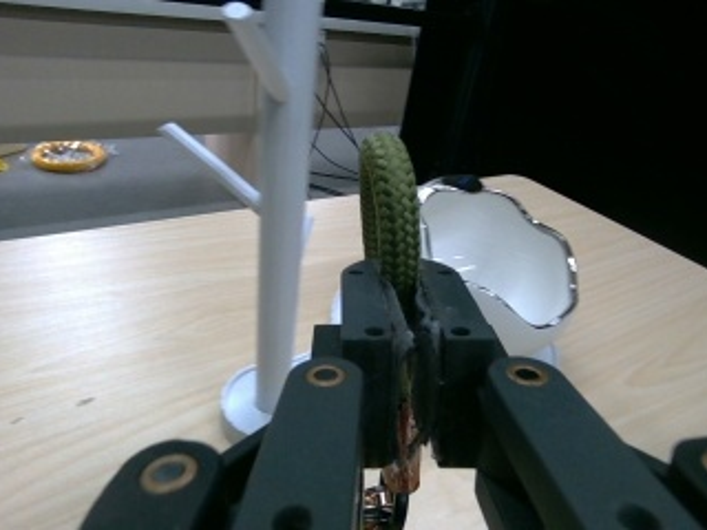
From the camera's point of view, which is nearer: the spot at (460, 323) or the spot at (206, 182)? Weighing the spot at (460, 323) against the spot at (206, 182) for camera distance, the nearer is the spot at (460, 323).
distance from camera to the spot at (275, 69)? Measured from the camera, the spot at (275, 69) is 15.7 cm away.
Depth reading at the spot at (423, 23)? The camera sees the spot at (423, 23) at a depth of 139.4 cm.
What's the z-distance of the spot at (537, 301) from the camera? The spot at (537, 301) lies at roughly 33.7 cm from the camera.
